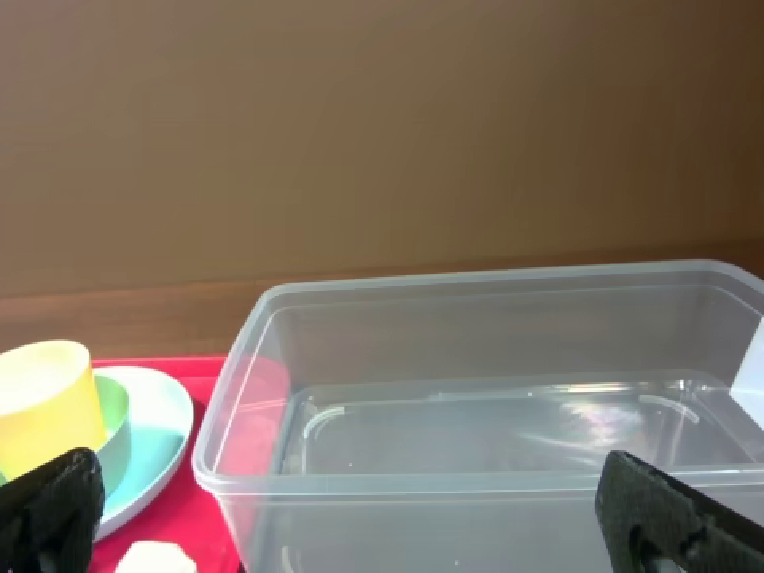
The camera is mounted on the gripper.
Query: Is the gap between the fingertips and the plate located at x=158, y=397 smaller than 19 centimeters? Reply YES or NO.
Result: NO
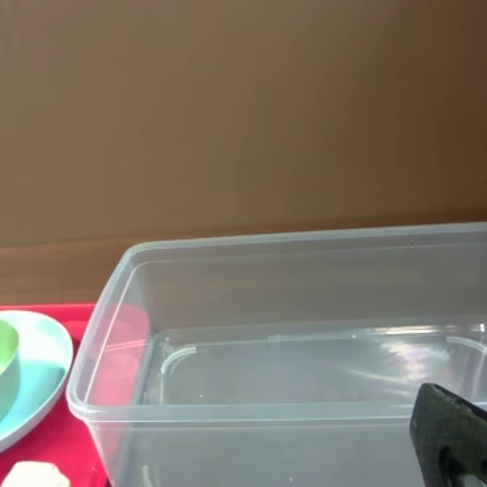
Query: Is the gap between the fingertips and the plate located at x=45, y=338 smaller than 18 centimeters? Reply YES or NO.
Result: NO
